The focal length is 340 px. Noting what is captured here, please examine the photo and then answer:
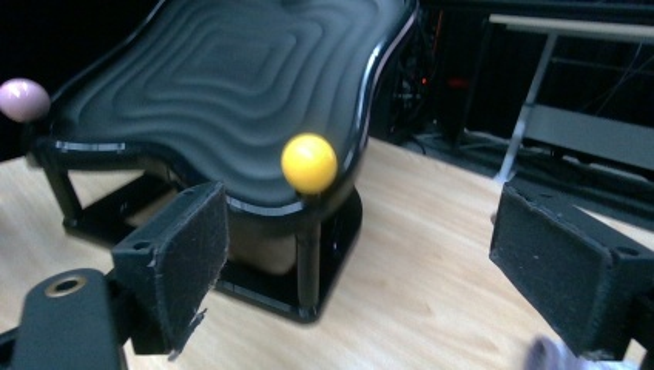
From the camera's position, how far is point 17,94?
25.7 centimetres

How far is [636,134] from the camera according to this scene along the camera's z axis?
1283mm

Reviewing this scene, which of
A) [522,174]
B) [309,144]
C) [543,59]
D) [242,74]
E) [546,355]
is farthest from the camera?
[522,174]

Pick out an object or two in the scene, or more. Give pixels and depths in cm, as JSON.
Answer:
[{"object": "yellow ball knob", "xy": [309, 162], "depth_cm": 18.0}]

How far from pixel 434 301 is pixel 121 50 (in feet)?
1.257

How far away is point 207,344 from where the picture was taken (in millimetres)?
233

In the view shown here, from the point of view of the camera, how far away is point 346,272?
0.297 m

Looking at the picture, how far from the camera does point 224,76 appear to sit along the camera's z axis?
0.291 meters

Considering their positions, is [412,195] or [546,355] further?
[412,195]

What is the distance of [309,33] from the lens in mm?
297

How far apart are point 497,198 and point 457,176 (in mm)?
59

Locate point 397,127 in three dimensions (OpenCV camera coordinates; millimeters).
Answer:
(389, -316, 1842)

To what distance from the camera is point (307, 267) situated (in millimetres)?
227

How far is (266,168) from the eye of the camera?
22.6cm

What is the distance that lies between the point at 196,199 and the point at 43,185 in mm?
436

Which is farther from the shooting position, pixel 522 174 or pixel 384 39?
pixel 522 174

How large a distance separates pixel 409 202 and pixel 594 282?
1.095ft

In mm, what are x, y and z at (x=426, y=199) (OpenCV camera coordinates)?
(119, 18, 400)
